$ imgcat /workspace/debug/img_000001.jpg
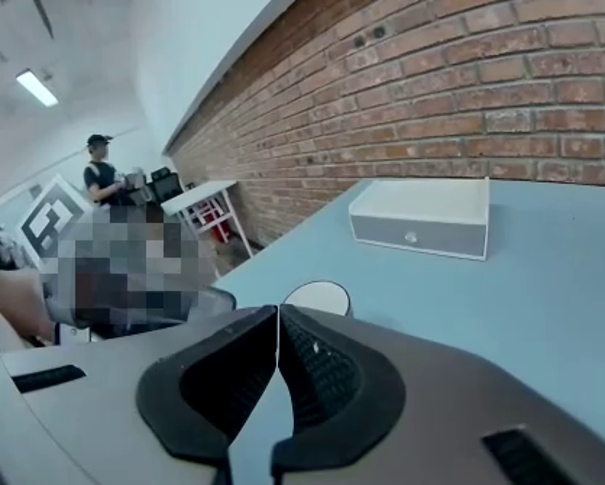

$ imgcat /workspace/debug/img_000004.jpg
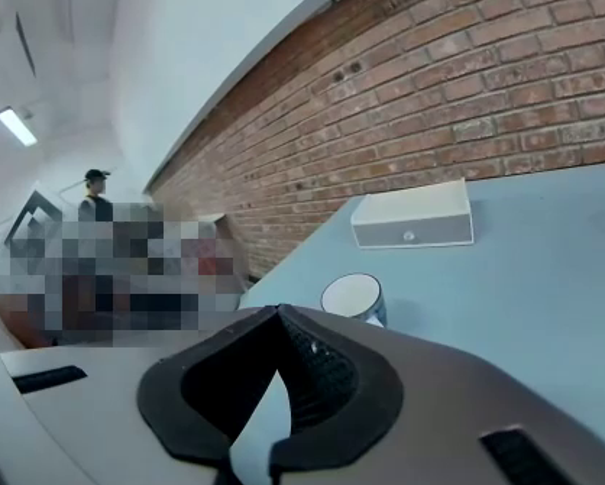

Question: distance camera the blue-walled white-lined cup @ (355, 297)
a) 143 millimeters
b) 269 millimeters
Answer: b

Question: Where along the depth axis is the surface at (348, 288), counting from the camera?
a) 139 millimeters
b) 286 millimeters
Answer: b

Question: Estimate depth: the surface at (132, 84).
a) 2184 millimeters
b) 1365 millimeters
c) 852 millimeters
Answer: b

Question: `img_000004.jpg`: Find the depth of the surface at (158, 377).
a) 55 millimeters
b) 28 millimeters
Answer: a

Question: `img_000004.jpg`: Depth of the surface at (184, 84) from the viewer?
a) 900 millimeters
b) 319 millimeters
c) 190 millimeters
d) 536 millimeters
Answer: a

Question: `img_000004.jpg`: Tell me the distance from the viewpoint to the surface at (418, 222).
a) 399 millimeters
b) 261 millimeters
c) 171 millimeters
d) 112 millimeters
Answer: a

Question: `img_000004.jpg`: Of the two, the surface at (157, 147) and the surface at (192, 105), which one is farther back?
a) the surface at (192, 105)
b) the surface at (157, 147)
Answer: b

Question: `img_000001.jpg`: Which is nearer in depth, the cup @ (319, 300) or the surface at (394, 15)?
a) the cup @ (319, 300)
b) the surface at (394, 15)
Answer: a

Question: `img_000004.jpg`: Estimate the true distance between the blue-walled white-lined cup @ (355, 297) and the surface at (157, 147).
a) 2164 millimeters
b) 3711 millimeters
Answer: a

